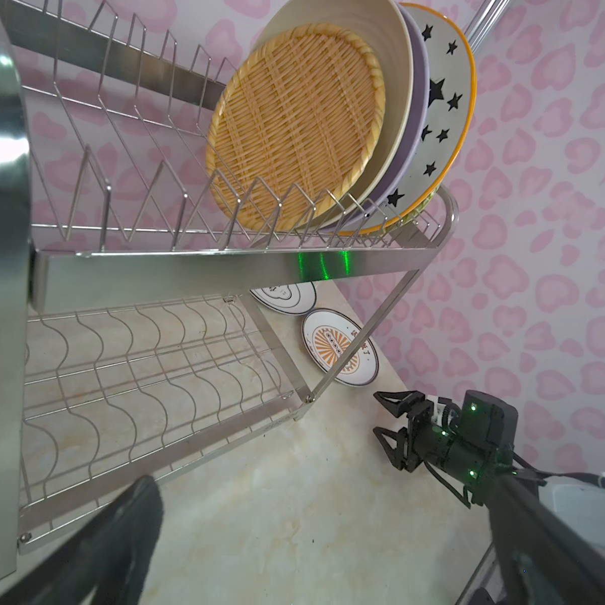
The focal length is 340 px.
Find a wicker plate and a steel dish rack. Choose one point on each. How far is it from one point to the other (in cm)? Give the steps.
Wicker plate: pixel (295, 127), depth ≈ 30.8 cm
Steel dish rack: pixel (94, 271), depth ≈ 13.8 cm
Offset in the image plane ≈ 15.3 cm
Depth offset = 30.8 - 13.8 = 17.0 cm
Distance = sqrt(offset in the image plane^2 + depth offset^2) = sqrt(15.3^2 + 17.0^2) = 22.9 cm
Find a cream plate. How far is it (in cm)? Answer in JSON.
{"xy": [329, 330], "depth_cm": 78.7}
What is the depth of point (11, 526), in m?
0.250
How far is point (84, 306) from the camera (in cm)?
14.7
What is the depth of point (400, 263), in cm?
34.6
